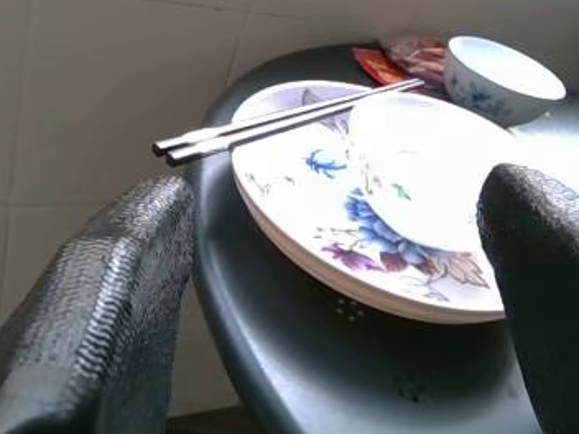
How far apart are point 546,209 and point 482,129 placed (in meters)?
0.392

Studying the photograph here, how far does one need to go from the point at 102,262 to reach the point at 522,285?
55mm

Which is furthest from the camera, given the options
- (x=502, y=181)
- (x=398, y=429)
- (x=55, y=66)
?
(x=55, y=66)

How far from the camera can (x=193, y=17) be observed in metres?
0.585

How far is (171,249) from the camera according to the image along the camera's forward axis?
0.288ft

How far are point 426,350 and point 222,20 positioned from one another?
375 mm

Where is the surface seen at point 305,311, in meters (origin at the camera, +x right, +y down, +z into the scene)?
(0.008, 0.049, 0.353)

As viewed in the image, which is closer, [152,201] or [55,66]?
[152,201]

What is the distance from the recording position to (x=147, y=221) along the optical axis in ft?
0.264

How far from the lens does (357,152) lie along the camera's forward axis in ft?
1.292

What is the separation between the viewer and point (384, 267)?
38.7 centimetres

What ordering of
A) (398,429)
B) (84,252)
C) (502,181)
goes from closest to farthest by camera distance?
(84,252) → (502,181) → (398,429)

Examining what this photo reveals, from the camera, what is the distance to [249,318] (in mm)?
338

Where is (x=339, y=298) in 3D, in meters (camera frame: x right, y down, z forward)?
(0.027, 0.044, 0.368)

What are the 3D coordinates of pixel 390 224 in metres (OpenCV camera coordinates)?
(0.061, 0.004, 0.402)

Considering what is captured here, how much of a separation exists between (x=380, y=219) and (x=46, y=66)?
1.091 ft

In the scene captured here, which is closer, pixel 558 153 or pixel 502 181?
pixel 502 181

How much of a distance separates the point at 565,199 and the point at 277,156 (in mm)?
350

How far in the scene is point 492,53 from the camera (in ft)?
2.004

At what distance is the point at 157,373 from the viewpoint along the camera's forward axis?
79 mm

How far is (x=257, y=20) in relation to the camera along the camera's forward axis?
614mm

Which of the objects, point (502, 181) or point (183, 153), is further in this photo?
point (183, 153)
